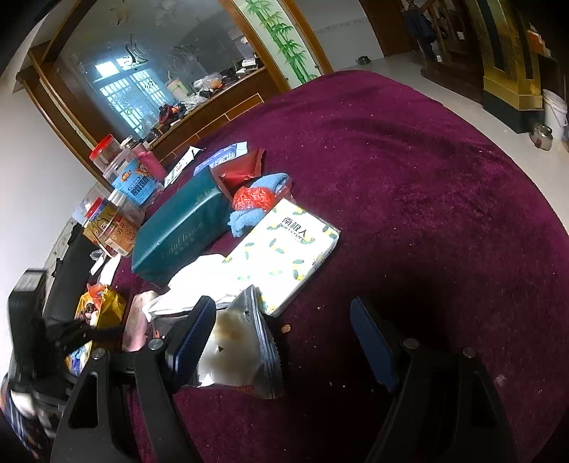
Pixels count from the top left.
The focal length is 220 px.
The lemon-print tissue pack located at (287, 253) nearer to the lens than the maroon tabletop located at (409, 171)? Yep.
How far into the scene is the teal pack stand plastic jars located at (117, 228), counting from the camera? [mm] 344 millimeters.
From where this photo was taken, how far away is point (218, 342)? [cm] 11.2 centimeters.
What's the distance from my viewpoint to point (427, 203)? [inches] 5.5 inches.
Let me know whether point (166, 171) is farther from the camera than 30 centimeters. Yep.
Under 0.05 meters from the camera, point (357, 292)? Nope.
